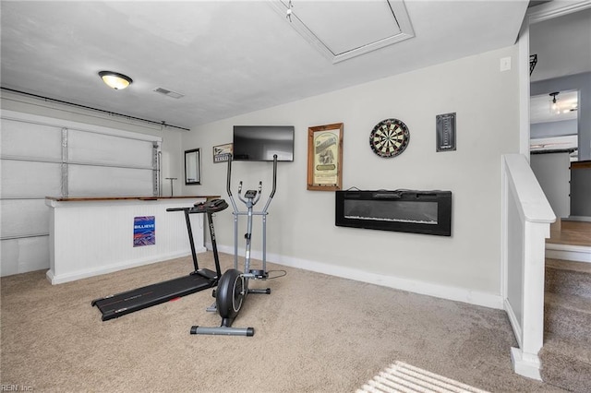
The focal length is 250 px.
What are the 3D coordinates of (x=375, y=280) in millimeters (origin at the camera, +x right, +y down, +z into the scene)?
(981, 1038, 3096)

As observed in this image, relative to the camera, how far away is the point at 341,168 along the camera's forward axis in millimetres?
3350

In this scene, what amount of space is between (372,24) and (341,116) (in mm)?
1349

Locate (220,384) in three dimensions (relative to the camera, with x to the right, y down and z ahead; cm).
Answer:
(-45, 111, 149)

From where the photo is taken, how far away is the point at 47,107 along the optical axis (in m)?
3.88

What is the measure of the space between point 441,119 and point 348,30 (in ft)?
4.47

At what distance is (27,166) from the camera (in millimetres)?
3713

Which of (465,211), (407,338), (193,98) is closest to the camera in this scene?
(407,338)

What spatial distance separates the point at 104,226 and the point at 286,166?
2717mm

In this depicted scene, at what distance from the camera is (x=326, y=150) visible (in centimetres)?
350

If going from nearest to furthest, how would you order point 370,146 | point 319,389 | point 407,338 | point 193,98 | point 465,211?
1. point 319,389
2. point 407,338
3. point 465,211
4. point 370,146
5. point 193,98

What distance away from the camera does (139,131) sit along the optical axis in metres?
4.93

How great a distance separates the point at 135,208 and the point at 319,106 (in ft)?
10.3

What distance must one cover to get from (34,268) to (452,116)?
5.97m

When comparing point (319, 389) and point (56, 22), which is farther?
point (56, 22)

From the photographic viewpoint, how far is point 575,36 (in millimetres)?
2896

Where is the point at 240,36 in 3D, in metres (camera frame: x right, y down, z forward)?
(-0.48, -1.41, 2.22)

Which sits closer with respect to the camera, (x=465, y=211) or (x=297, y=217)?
(x=465, y=211)

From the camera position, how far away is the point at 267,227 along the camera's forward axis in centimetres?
412

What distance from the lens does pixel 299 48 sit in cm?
242

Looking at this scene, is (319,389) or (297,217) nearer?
(319,389)

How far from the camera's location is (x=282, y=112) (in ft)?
13.0

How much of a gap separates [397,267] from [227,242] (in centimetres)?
303
